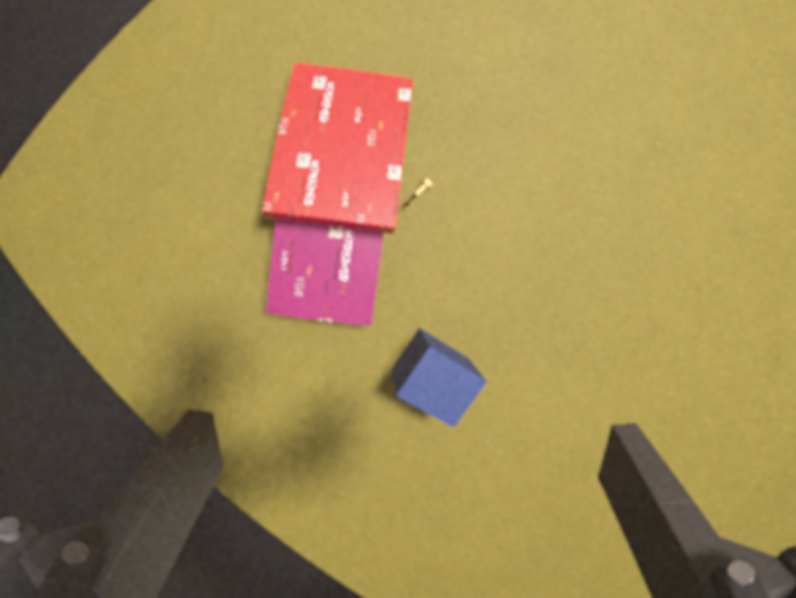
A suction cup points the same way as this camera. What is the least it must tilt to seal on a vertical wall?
roughly 78°

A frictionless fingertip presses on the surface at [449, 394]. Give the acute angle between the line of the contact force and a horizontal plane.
roughly 90°

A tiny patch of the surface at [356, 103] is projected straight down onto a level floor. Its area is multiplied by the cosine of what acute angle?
roughly 17°

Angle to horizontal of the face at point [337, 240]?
roughly 0°

